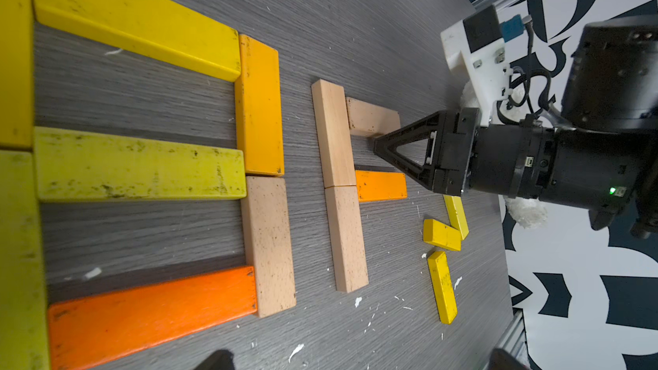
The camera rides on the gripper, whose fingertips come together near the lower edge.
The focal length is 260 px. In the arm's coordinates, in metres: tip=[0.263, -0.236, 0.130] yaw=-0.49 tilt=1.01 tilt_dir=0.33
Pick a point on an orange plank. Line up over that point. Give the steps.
Orange plank: at (102, 328)
Where the gripper would land: (225, 325)
Gap right in the image ~ -0.061 m
Gap up in the image ~ 0.008 m
Image right, in the arm's axes = (cos(yaw), sin(yaw)) = (cos(-0.49), sin(-0.49)) = (0.882, -0.471)
Image up, in the arm's axes = (-sin(yaw), cos(yaw)) = (0.471, 0.882)
Move = gap right * image right + gap up * image up = -0.061 * (0.882, -0.471) + 0.008 * (0.471, 0.882) = (-0.050, 0.036) m
New position = tip + move = (0.263, -0.236) + (-0.050, 0.036) = (0.213, -0.200) m
Length of the move = sqrt((-0.050)**2 + 0.036**2) = 0.062 m
Already lined up (within 0.02 m)? 0.062 >= 0.02, so no
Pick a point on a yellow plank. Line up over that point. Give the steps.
Yellow plank: at (89, 165)
Where the gripper would land: (225, 325)
Gap right in the image ~ -0.075 m
Gap up in the image ~ 0.077 m
Image right, in the arm's axes = (cos(yaw), sin(yaw)) = (cos(-0.49), sin(-0.49)) = (0.882, -0.471)
Image up, in the arm's axes = (-sin(yaw), cos(yaw)) = (0.471, 0.882)
Move = gap right * image right + gap up * image up = -0.075 * (0.882, -0.471) + 0.077 * (0.471, 0.882) = (-0.030, 0.103) m
New position = tip + move = (0.263, -0.236) + (-0.030, 0.103) = (0.233, -0.133) m
Length of the move = sqrt((-0.030)**2 + 0.103**2) = 0.107 m
Already lined up (within 0.02 m)? 0.107 >= 0.02, so no
